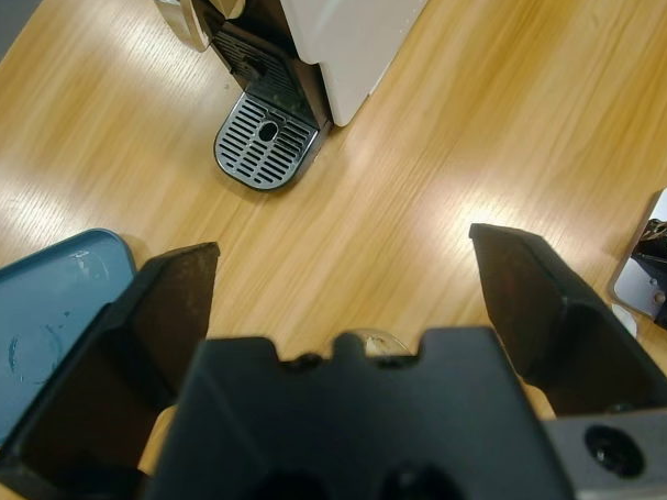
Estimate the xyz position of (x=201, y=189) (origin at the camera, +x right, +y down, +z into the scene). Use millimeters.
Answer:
(-129, -59, 329)

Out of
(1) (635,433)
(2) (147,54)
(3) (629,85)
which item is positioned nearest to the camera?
(1) (635,433)

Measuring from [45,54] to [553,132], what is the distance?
54.8 centimetres

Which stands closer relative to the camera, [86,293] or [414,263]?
[414,263]

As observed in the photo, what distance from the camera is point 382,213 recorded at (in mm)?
300

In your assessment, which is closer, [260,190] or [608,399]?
[608,399]

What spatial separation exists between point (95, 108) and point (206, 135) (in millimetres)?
134

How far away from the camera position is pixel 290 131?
0.978ft

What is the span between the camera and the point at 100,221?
0.340 m

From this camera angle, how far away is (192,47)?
0.191 meters

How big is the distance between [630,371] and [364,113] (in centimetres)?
30.2

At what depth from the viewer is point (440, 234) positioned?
0.290 m

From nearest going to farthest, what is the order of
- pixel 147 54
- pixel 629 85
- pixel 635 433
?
1. pixel 635 433
2. pixel 629 85
3. pixel 147 54

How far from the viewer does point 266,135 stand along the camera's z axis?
0.986ft

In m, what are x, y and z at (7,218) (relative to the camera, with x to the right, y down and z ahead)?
(-0.351, -0.034, 0.357)

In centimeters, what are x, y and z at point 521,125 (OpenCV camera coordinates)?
(17.0, -11.2, 29.5)

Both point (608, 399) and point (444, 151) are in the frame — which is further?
point (444, 151)

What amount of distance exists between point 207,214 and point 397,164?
0.619 feet

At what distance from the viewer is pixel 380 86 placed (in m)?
0.319

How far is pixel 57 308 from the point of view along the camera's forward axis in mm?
331

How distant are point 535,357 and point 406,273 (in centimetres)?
20.8

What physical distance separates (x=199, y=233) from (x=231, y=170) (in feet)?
0.232

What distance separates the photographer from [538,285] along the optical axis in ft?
0.269
